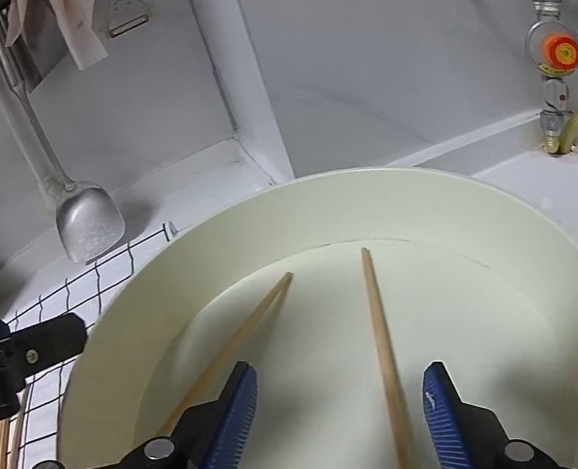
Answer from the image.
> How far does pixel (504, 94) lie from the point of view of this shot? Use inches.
13.4
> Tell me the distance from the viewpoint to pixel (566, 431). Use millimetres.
135
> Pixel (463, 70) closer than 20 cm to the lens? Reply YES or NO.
NO
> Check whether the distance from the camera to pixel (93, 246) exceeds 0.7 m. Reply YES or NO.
NO
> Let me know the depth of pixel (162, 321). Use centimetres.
26.5
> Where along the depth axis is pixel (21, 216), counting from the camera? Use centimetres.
49.0
